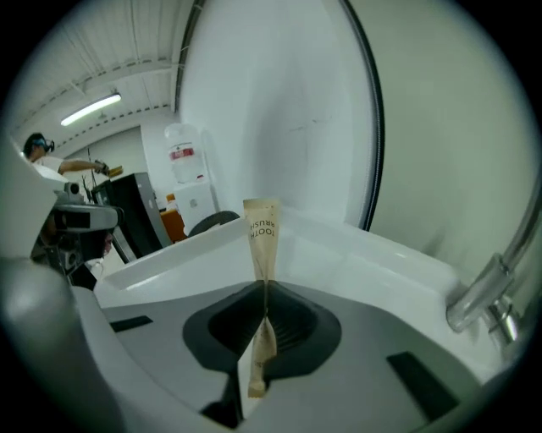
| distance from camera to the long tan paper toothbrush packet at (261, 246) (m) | 0.120 |
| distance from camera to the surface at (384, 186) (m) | 0.253 |
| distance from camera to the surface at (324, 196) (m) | 0.245 |
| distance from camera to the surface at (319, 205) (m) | 0.263 |
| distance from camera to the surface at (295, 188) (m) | 0.304 |
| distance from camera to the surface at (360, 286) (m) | 0.162 |
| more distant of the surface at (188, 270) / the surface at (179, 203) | surface at (179, 203) |
